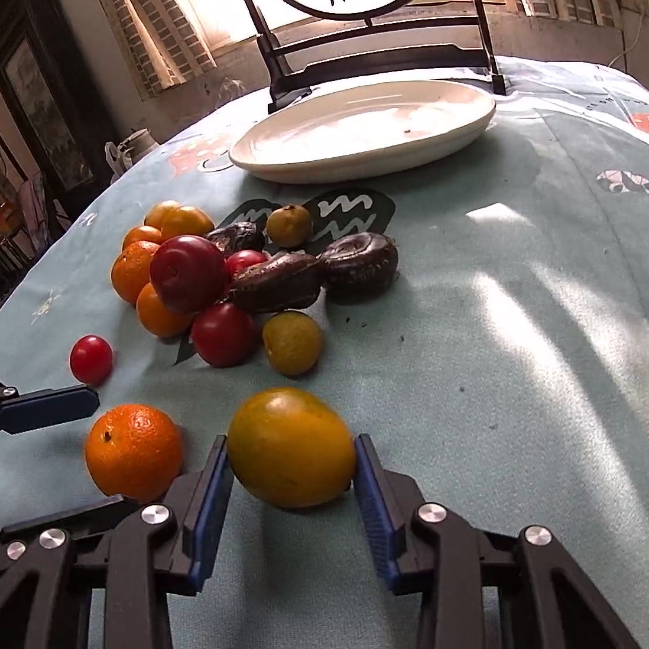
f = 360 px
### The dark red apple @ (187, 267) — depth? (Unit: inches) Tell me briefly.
Roughly 6 inches from the viewpoint.

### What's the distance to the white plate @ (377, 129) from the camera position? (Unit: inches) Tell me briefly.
Somewhere near 12 inches.

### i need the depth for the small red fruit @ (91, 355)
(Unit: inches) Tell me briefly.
8 inches or so.

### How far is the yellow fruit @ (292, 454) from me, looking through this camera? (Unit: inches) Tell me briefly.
About 4 inches from the camera.

